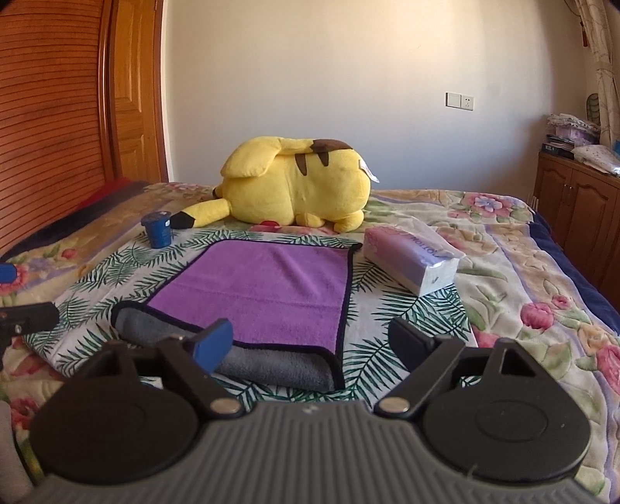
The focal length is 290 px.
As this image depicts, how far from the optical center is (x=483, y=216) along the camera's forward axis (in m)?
0.762

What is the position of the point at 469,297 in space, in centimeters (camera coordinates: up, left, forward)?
(-7.3, -26.4, 42.4)

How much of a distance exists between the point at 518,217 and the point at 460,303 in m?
0.578

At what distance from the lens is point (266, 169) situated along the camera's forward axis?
66.6 cm

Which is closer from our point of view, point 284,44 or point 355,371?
point 355,371

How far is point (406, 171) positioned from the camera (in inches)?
62.00

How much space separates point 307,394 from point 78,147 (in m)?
0.998

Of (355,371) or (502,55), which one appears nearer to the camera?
(355,371)

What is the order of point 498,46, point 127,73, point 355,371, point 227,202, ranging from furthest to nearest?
point 127,73 > point 498,46 > point 227,202 > point 355,371

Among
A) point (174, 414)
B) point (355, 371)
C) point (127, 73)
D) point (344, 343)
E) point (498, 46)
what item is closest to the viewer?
point (174, 414)

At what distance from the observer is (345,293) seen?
1.363 ft

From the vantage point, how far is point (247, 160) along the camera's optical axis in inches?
25.67

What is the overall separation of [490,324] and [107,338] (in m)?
0.563

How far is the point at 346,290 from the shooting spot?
1.391 feet

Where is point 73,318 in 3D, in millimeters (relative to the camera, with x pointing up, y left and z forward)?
(-103, 377, 330)

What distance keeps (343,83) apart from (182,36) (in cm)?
117.9

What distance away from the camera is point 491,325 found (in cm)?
37.3

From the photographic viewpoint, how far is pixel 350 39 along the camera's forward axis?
1284 millimetres

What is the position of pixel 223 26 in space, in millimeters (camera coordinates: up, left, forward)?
(1446, 556, 1341)

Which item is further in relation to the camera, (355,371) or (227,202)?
(227,202)

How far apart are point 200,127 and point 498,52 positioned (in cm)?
196.3

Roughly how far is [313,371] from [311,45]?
170.0 centimetres

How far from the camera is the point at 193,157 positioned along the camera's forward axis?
181.2cm
